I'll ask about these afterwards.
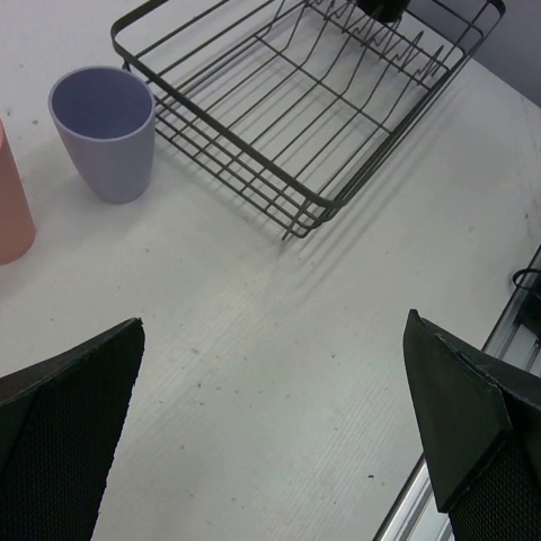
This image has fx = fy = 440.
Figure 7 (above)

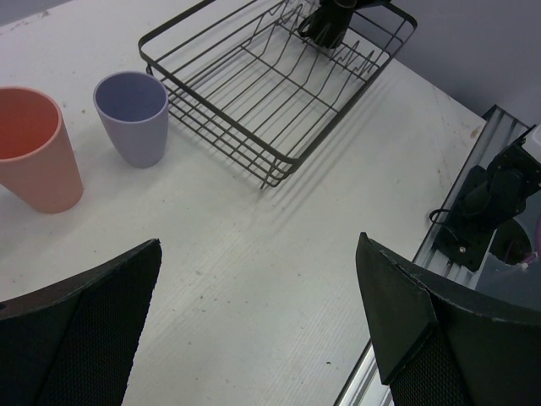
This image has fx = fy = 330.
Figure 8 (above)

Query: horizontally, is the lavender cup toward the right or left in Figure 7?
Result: left
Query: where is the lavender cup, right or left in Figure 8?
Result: left
